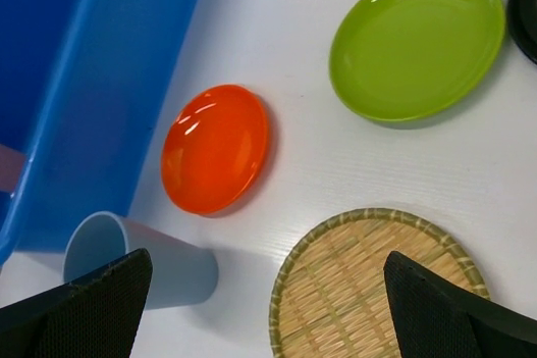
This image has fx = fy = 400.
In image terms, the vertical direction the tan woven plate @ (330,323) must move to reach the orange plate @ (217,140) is up.
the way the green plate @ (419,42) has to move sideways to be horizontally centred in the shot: left.
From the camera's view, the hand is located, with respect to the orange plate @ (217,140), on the right.
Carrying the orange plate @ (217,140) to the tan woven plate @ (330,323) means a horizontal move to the right in the frame.
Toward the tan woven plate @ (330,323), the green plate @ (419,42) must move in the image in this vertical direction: down.
